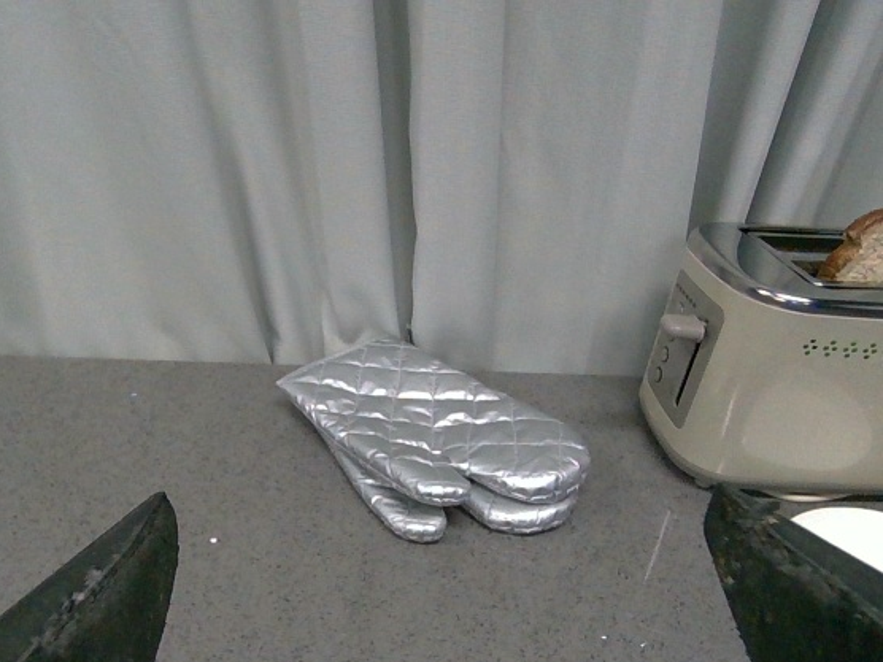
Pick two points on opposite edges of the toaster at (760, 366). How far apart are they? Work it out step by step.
True span ≈ 22.5 cm
Edges: (760, 227), (760, 488)
Span in pixels = 488 − 227 = 261 px
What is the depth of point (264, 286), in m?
0.663
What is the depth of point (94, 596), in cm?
7.4
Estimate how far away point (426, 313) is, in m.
0.648
